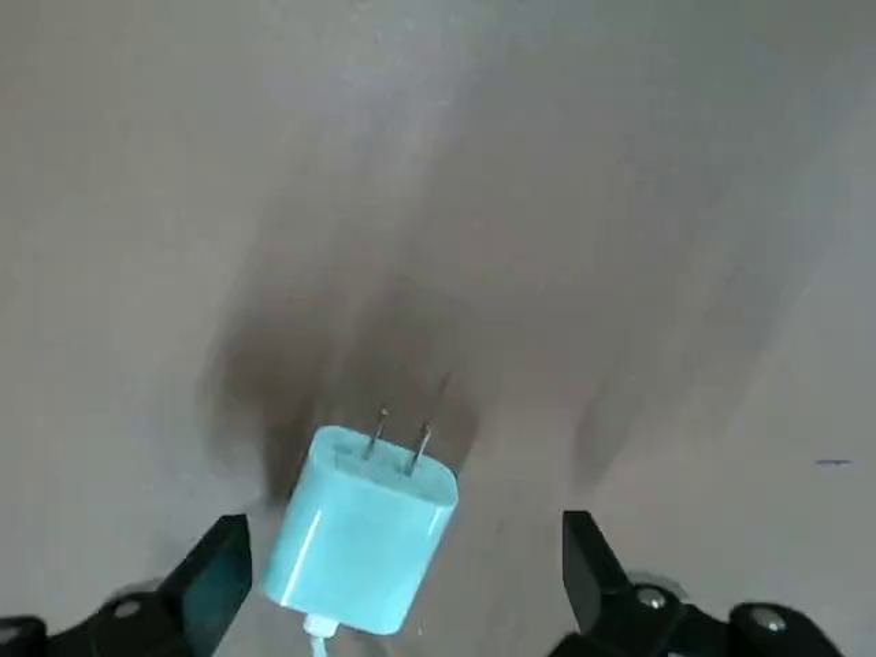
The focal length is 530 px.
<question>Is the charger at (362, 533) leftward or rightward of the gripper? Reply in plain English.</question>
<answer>Horizontally, the charger at (362, 533) is offset from the gripper to the left.</answer>
